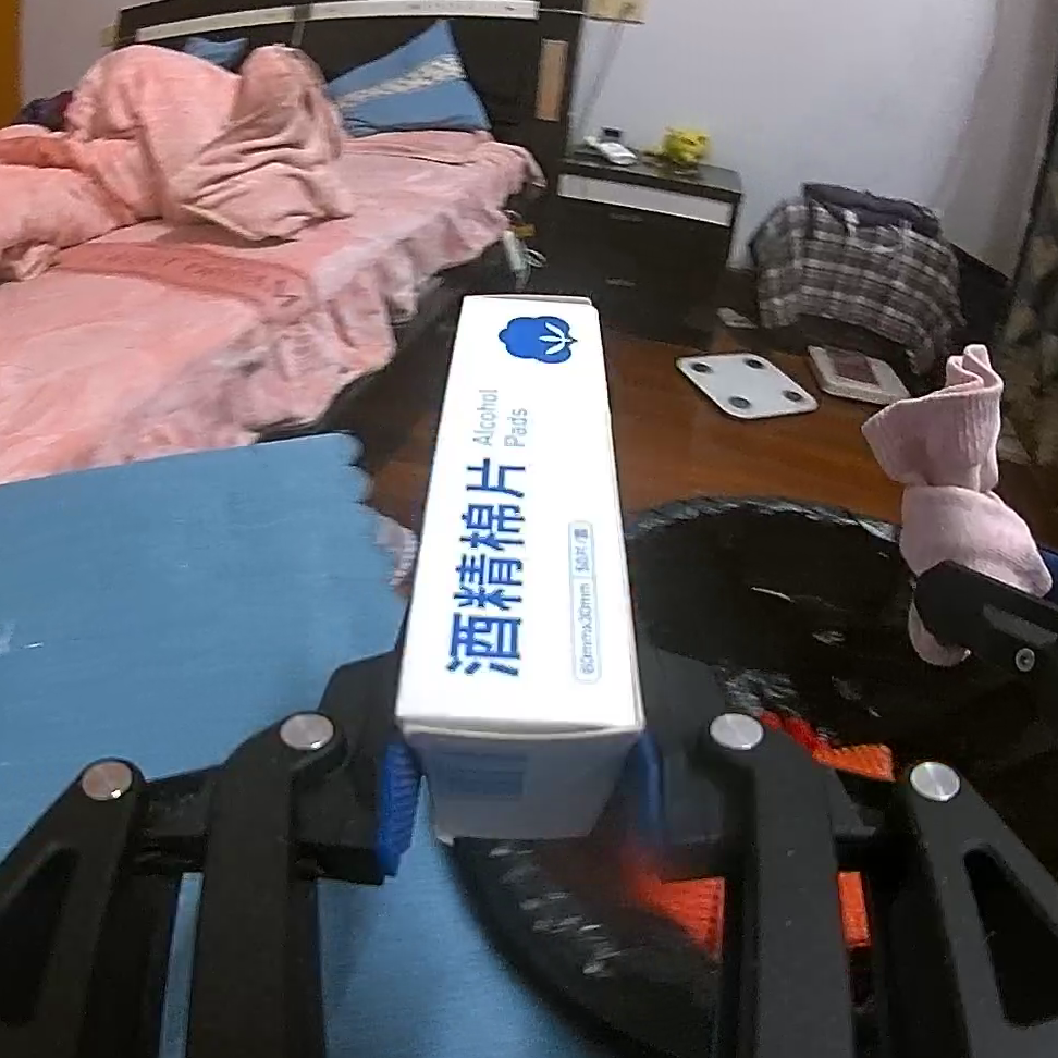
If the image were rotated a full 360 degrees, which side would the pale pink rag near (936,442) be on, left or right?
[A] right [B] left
A

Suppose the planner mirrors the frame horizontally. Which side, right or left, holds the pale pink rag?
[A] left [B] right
A

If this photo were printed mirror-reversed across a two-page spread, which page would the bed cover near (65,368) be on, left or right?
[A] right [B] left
A

